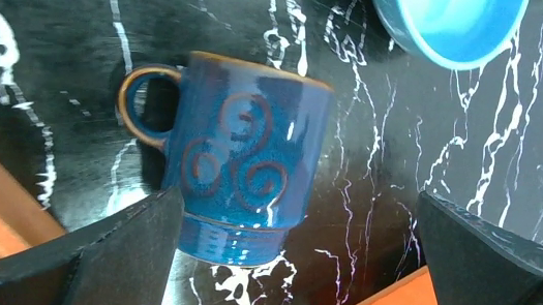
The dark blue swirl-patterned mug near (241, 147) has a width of 7.6 centimetres.
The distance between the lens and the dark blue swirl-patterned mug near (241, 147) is 14.9 centimetres.
